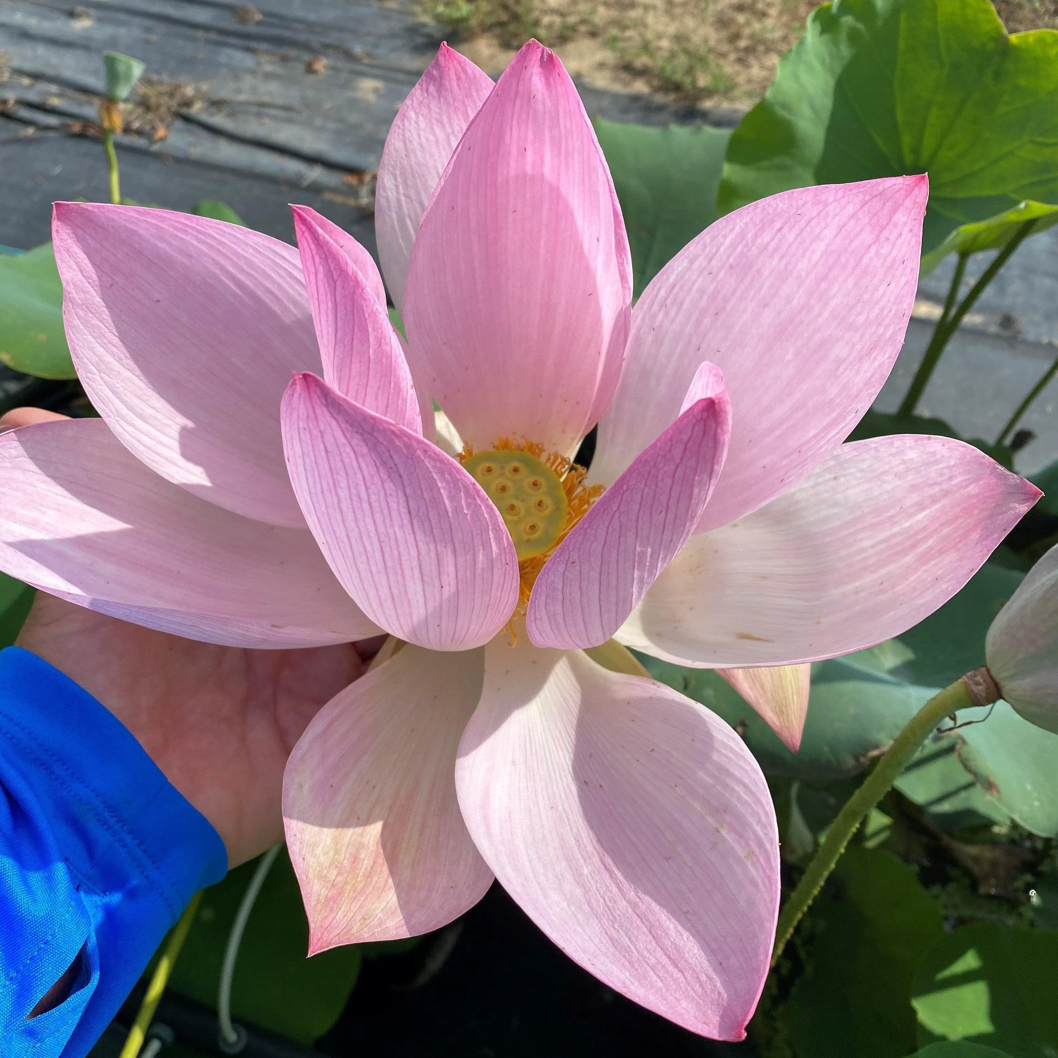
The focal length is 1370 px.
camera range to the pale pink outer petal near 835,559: 32.7cm.
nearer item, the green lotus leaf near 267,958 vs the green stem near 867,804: The green stem.
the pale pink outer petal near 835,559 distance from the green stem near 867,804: 6.2cm.
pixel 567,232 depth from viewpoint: 34.3cm.
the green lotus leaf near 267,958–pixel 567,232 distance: 26.2cm.
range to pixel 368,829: 32.0cm.
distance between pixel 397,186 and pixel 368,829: 16.9cm.
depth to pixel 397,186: 36.7cm.
